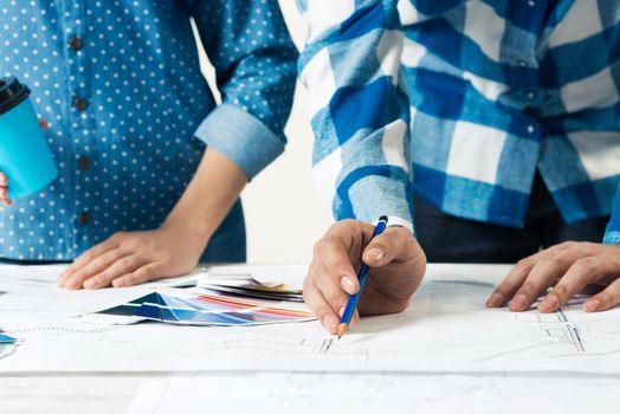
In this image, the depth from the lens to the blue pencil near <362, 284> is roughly 1.5 m.
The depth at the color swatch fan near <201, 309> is 1.6 m.
